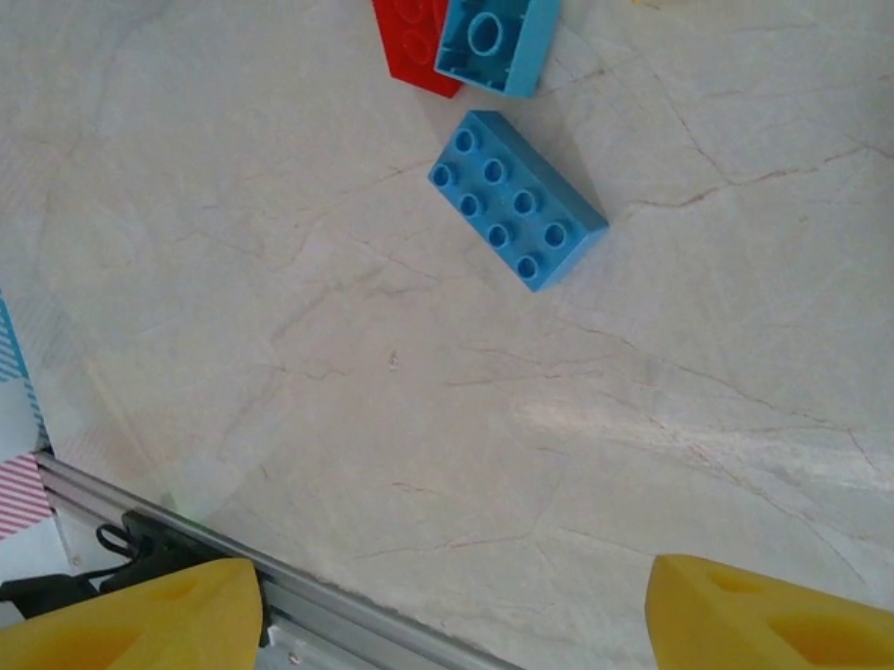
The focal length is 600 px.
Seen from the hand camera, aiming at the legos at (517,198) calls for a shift up.
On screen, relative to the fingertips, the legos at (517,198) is higher.
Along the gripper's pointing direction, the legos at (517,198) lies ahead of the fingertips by 143 mm.
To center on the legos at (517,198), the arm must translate right.
